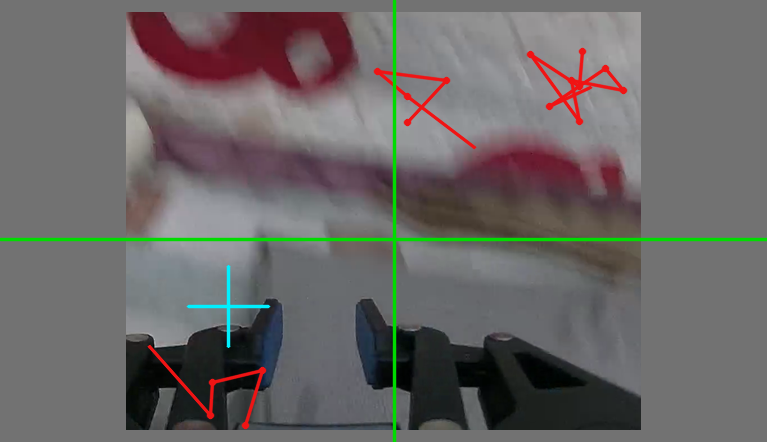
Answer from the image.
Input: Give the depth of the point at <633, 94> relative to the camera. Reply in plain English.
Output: 0.342 meters from the camera.
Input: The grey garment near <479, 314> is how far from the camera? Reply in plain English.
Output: Estimated at 0.347 meters.
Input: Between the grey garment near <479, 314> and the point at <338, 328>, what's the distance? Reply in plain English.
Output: It's about 0.128 meters.
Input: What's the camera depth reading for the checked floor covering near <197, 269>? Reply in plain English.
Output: Around 0.280 meters.
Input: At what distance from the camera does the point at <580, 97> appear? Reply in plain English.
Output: About 0.347 meters.
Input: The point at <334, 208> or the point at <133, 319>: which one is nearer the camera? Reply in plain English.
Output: The point at <133, 319> is nearer the lens.
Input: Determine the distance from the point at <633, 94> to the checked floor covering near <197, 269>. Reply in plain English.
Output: Approximately 0.415 meters.
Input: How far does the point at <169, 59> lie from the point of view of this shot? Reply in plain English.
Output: About 0.309 meters from the camera.
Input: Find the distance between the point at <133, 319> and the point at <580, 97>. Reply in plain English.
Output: Estimated: 0.404 meters.
